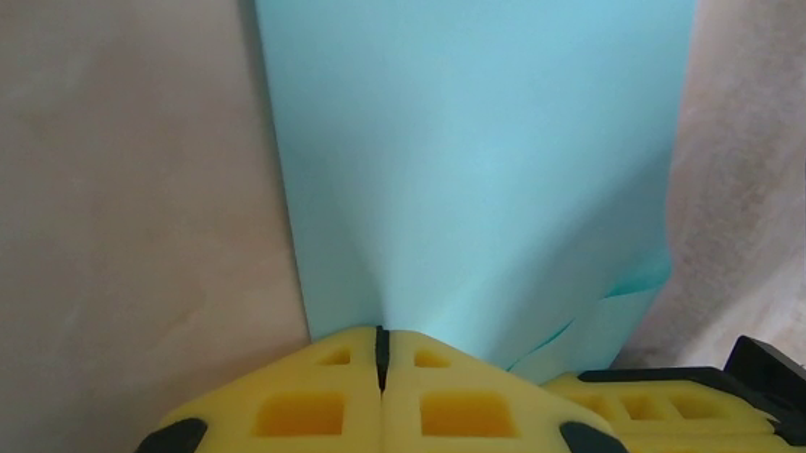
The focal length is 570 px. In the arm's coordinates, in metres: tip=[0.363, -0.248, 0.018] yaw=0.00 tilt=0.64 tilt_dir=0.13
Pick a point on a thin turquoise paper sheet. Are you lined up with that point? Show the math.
Thin turquoise paper sheet: pixel (476, 25)
Where the gripper would land if it went straight down: (375, 352)
Offset right in the picture ≈ 0.016 m
Offset up in the picture ≈ 0.053 m
Picture right, in the arm's axes = (cos(yaw), sin(yaw)) = (cos(0.00), sin(0.00)) = (1.000, 0.000)
Picture up, in the arm's axes = (-sin(yaw), cos(yaw)) = (0.000, 1.000)
Move = offset right × picture right + offset up × picture up = 0.016 × (1.000, 0.000) + 0.053 × (0.000, 1.000) = (0.016, 0.053) m
Goal = tip + move = (0.363, -0.248) + (0.016, 0.053) = (0.379, -0.195) m
Distance to move = √(0.016² + 0.053²) = 0.055 m
Lined up (within 0.02 m)? 0.055 ≥ 0.02, so no
